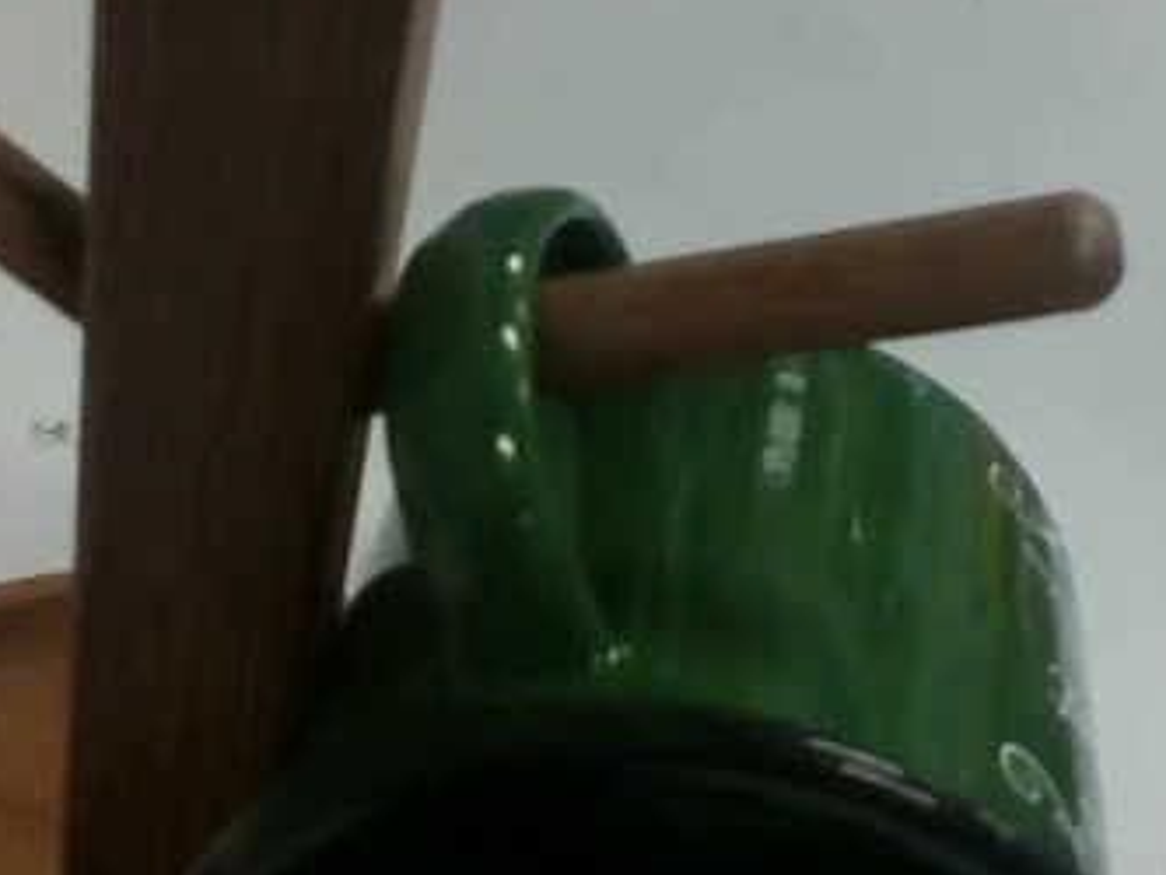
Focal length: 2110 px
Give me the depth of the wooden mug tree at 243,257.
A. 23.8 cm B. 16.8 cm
B.
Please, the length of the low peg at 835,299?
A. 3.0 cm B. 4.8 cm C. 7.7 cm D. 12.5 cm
B.
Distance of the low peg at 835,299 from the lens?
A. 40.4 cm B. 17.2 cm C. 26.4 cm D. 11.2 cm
B.
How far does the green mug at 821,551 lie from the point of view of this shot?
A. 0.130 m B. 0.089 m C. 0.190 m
C.
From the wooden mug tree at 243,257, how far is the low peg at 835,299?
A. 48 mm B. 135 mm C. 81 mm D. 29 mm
A.
